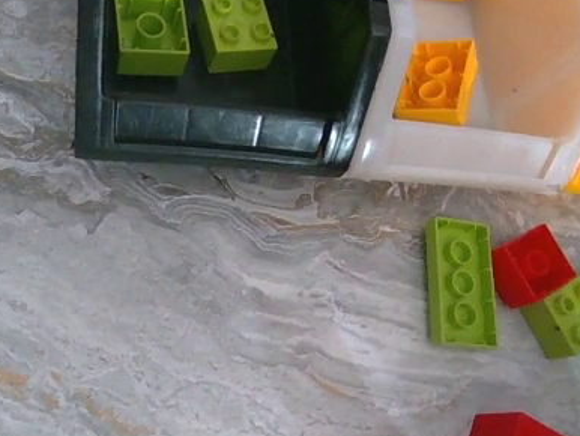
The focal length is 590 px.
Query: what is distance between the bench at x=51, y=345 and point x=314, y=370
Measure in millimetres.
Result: approx 115 millimetres
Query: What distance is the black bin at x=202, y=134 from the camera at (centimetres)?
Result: Close to 24.6 centimetres.
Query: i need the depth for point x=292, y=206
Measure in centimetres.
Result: That's 29.1 centimetres.
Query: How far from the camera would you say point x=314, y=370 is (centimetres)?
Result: 26.7 centimetres or so.
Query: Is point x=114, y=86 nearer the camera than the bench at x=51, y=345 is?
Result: no
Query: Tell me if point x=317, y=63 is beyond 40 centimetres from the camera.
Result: no
